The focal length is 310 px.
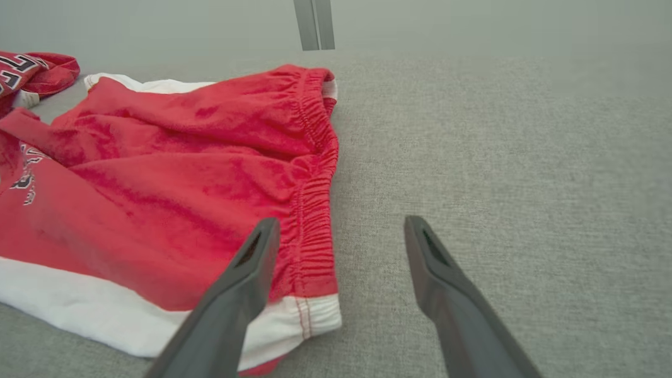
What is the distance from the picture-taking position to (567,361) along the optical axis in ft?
0.40

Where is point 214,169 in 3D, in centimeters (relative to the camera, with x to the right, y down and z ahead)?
(-6.9, -1.1, 17.6)

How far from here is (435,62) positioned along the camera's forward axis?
324 mm

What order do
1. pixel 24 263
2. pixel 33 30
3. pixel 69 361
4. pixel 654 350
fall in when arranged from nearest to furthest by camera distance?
pixel 654 350, pixel 69 361, pixel 24 263, pixel 33 30

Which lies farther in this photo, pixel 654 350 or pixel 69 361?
pixel 69 361

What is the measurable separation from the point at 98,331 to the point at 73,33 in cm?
95.7

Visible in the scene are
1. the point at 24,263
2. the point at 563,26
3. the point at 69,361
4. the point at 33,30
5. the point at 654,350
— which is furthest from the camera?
the point at 33,30

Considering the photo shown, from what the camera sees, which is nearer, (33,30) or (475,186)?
(475,186)

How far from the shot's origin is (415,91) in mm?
277

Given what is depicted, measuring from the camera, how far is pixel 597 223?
0.16 m

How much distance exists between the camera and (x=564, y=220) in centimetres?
16.5

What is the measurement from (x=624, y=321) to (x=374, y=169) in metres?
0.14

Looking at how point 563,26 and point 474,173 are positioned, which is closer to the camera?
point 474,173

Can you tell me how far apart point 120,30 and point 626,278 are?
100.3cm

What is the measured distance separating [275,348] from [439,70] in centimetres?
28.9

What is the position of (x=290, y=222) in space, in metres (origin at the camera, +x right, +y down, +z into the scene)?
(-0.022, 0.016, 0.152)

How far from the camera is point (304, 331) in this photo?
11.9cm

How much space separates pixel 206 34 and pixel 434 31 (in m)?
0.52

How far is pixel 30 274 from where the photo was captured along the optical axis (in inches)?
6.95

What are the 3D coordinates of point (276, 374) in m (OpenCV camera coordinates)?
(-0.026, 0.081, 0.131)

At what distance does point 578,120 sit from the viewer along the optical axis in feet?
0.75

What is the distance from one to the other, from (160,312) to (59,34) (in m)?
1.01

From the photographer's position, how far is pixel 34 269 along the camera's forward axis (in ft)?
0.59
